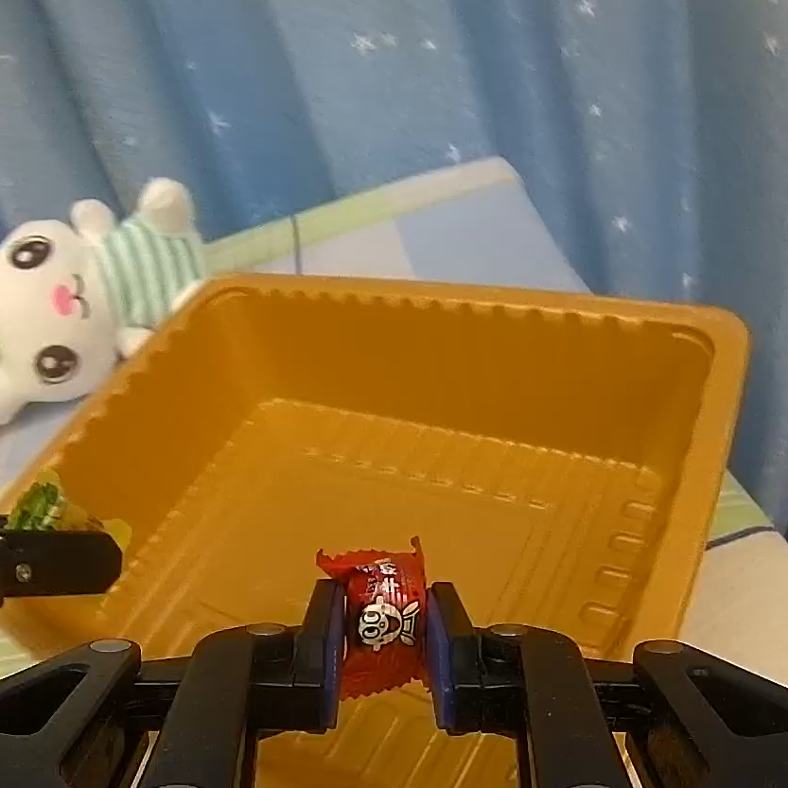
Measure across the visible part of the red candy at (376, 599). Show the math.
Physical size ~ 2.8 cm
Opposite edges: (368, 550), (392, 687)
Size in pixels = sqrt((392 - 368)**2 + (687 - 550)**2) = 139 px
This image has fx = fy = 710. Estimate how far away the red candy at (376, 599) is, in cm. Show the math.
Distance = focal length * physical size / size in pixels = 710 * 2.8 / 139 = 14.3 cm
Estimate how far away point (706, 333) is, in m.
0.235
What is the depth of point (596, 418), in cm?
28.2
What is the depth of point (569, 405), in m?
0.287
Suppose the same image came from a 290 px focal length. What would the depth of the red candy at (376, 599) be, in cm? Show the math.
Distance = focal length * physical size / size in pixels = 290 * 2.8 / 139 = 5.8 cm
